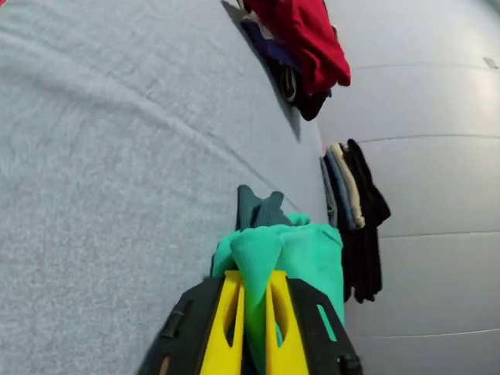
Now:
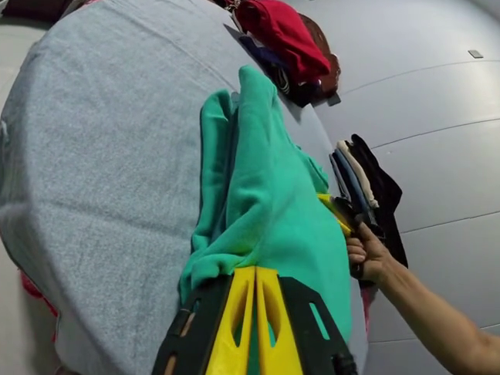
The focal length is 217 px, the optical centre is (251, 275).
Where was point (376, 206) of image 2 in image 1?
[363, 224]
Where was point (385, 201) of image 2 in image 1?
[372, 219]
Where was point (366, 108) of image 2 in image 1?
[362, 94]
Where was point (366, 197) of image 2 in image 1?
[354, 213]
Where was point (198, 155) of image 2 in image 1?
hidden
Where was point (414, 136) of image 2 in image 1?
[408, 137]
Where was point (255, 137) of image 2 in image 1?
out of view
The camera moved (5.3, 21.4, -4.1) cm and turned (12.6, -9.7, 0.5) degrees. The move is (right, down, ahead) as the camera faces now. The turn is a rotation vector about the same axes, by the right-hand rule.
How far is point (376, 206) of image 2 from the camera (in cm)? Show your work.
In image 1: (363, 224)
Lens distortion: too large to triangulate
Depth by eye ≈ 67.6 cm
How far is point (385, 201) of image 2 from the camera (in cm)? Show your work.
In image 1: (372, 219)
Lens distortion: too large to triangulate
Depth by eye ≈ 67.4 cm
